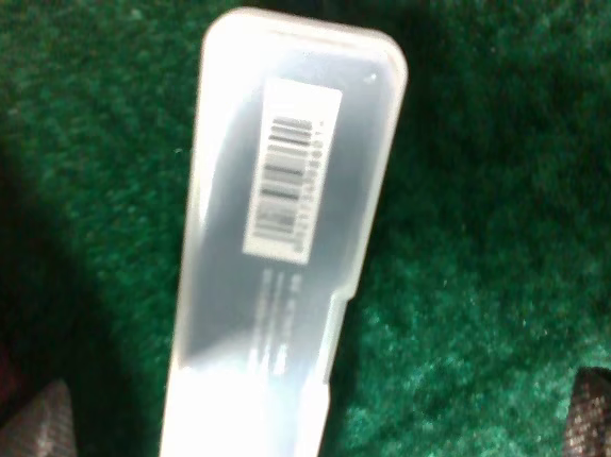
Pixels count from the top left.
(1) Which way in the onboard image, up or down, gets the tool pointing at the bar?
a) up b) down
Solution: a)
